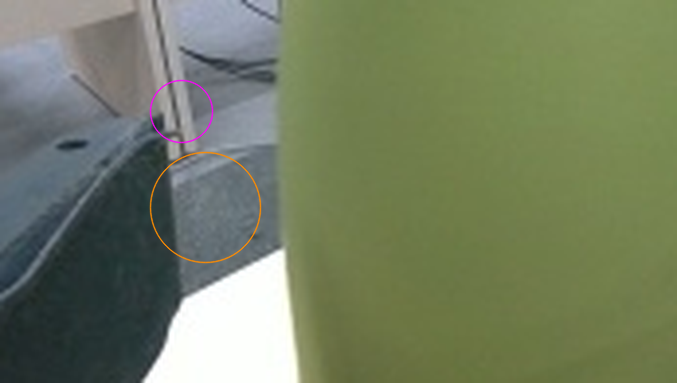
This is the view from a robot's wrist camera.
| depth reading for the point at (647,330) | 3.7 inches |
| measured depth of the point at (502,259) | 3.6 inches |
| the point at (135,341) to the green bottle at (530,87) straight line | 1.9 inches |
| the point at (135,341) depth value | 3.7 inches |
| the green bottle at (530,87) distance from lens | 3.2 inches |
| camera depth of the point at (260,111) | 72.5 inches |
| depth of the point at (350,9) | 3.5 inches |
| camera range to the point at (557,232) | 3.5 inches |
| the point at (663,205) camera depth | 3.4 inches |
